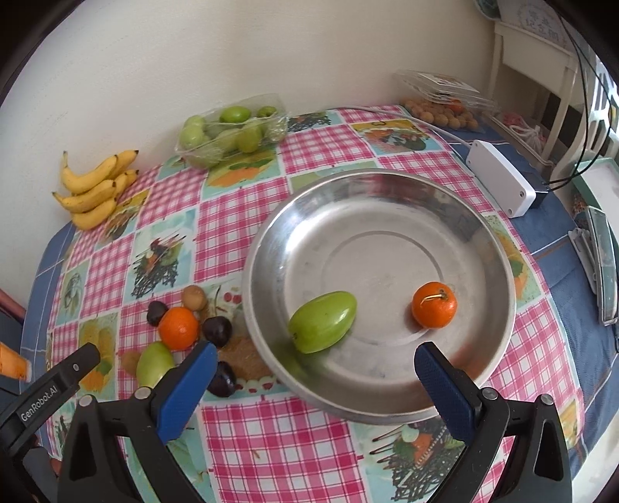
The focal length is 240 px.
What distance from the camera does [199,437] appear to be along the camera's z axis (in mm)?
155

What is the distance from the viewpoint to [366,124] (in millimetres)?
349

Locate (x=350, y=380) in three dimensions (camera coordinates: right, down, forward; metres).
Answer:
(0.028, 0.082, 0.168)

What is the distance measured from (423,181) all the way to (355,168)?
97 millimetres

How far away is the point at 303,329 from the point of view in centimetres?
16.5

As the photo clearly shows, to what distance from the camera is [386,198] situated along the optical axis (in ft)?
0.794

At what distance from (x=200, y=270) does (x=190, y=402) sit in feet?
0.616

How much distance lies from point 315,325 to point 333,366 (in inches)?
1.65

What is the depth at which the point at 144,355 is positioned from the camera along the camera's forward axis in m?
0.166

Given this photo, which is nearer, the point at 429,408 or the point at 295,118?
the point at 429,408

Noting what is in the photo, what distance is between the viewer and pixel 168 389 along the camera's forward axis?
6.6 cm

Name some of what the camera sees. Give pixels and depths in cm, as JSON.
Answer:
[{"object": "white box", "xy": [500, 183], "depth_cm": 22.0}, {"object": "steel bowl", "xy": [474, 251], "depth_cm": 19.6}]

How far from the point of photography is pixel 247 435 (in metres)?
0.156

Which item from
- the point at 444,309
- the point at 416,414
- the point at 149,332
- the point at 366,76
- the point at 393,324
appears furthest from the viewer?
the point at 366,76

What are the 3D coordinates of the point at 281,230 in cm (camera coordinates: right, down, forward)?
(-3.0, -4.0, 22.1)

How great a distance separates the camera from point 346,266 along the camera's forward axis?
219 millimetres

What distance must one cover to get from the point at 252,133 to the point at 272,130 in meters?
0.030

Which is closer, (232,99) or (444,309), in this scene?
(444,309)
